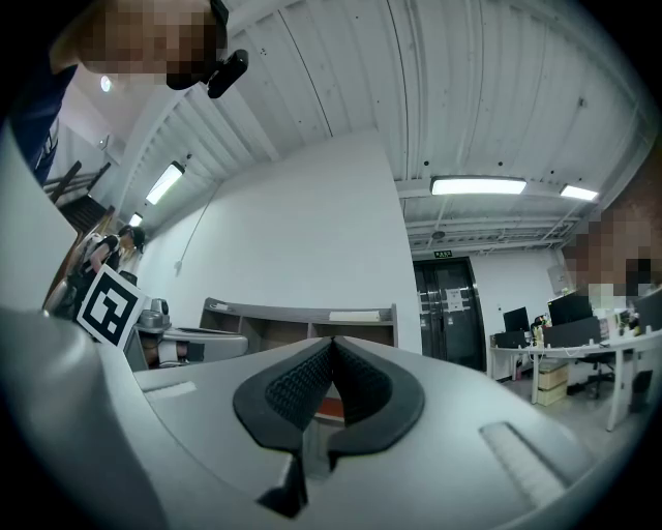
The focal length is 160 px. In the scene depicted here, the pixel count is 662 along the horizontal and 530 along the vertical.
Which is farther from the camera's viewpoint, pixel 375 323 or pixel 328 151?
pixel 328 151

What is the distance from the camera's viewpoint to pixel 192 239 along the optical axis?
4.166ft

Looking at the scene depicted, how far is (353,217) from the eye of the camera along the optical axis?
2.487 feet

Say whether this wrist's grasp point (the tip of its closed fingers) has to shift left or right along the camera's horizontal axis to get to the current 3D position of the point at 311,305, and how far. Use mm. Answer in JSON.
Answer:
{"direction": "left", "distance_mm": 88}

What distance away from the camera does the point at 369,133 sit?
114.0 centimetres

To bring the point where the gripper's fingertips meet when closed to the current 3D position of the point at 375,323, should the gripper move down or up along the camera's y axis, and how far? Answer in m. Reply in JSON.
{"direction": "down", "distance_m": 0.123}

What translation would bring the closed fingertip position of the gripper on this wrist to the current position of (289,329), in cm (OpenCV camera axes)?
(-18.3, 23.3, 49.8)

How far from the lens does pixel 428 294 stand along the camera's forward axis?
2.850 meters

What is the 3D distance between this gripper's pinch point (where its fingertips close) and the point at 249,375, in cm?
5.8

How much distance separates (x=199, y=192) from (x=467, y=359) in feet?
17.872

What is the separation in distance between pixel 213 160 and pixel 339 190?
184.8 centimetres

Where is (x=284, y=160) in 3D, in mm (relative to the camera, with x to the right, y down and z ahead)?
(-479, -958, 1311)

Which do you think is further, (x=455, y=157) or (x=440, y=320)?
(x=440, y=320)

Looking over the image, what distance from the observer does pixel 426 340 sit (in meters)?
2.511

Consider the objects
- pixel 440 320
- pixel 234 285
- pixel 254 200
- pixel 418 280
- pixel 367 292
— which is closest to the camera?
pixel 367 292

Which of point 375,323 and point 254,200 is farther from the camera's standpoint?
point 254,200

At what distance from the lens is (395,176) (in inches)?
66.17

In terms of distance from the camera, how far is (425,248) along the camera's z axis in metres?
2.799

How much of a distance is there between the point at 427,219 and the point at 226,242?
2689mm

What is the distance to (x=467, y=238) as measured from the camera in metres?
2.639

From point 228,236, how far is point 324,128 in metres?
1.310

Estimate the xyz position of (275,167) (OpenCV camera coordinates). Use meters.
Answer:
(-0.566, -0.896, 1.309)

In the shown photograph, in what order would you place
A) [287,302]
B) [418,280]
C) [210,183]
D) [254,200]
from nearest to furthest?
[287,302]
[254,200]
[210,183]
[418,280]

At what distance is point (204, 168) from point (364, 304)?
249.3cm

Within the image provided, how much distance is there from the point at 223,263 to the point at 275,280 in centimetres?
49.9

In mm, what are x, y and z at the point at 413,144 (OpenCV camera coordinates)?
(806, -1202, 1290)

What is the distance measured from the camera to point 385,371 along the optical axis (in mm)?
65
